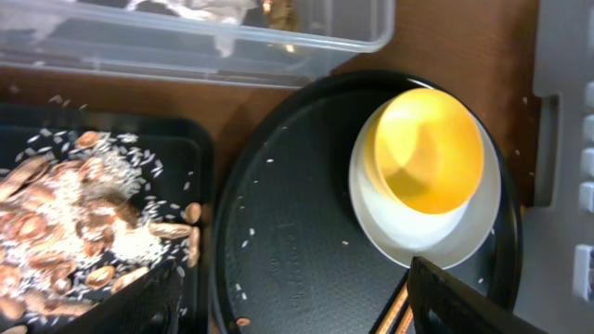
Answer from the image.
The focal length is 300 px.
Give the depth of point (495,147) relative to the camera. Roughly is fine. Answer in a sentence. The picture puts point (495,147) at a depth of 363 millimetres.
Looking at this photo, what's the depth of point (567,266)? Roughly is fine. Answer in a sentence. The distance from the camera to point (567,266) is 341 millimetres.
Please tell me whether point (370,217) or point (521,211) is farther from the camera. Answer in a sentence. In terms of distance to the camera, between point (370,217) and point (521,211) the larger belongs to point (521,211).
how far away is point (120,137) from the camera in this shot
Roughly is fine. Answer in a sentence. The depth of point (120,137) is 252 millimetres.
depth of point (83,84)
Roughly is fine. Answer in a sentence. The estimated depth of point (83,84) from the camera is 248 millimetres.
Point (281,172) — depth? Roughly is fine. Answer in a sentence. Seen from the camera, point (281,172) lies at a depth of 294 millimetres.
